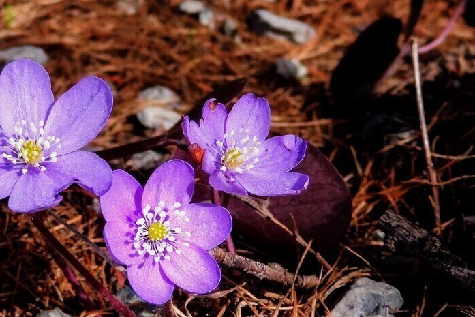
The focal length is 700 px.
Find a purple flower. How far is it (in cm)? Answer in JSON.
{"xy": [28, 140], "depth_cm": 10.3}
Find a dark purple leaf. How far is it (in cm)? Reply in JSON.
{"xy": [302, 210], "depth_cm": 11.8}
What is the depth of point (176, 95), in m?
0.160
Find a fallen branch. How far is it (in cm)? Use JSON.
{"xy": [431, 253], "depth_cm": 11.0}
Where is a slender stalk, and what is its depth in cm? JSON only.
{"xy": [424, 135], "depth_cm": 13.4}
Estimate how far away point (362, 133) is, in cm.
14.6
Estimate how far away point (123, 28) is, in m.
0.173
